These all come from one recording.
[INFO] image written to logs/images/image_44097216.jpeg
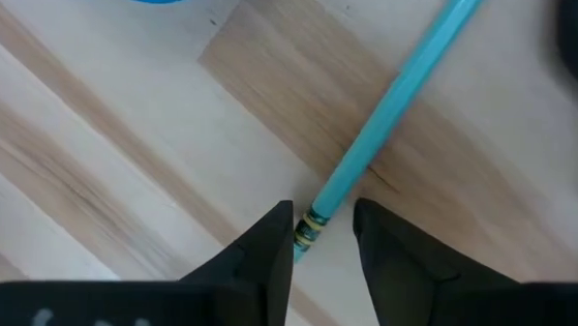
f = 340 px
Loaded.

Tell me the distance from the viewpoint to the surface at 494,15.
From the lens, the surface at 494,15 is about 88 millimetres away.
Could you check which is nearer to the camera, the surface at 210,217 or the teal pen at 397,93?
Of the surface at 210,217 and the teal pen at 397,93, the camera is closer to the teal pen at 397,93.
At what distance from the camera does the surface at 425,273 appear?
The distance from the camera to the surface at 425,273 is 62 millimetres.
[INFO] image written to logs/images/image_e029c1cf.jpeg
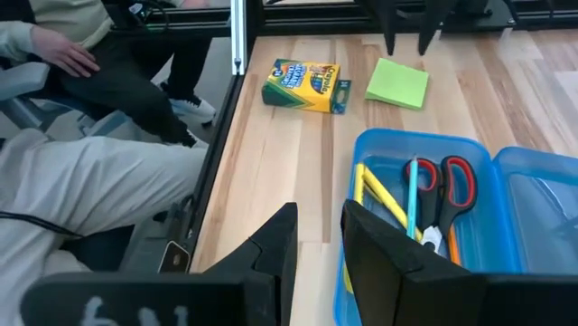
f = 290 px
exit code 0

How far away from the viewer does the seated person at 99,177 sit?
In this image, the depth of the seated person at 99,177 is roughly 619 millimetres.
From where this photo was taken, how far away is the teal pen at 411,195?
The teal pen at 411,195 has a depth from the camera of 305 millimetres.
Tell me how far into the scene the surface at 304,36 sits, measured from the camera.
From where the picture was taken, the surface at 304,36 is about 516 millimetres away.
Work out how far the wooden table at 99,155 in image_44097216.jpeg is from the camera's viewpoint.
The wooden table at 99,155 in image_44097216.jpeg appears at a camera distance of 115 millimetres.
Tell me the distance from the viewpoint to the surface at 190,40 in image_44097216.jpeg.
Along the camera's viewing axis, the surface at 190,40 in image_44097216.jpeg is 101 millimetres out.
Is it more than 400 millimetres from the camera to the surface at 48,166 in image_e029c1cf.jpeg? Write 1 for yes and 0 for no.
1
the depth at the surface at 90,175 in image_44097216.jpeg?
The camera depth at the surface at 90,175 in image_44097216.jpeg is 118 millimetres.
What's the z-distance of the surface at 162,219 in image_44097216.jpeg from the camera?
The z-distance from the camera to the surface at 162,219 in image_44097216.jpeg is 118 millimetres.
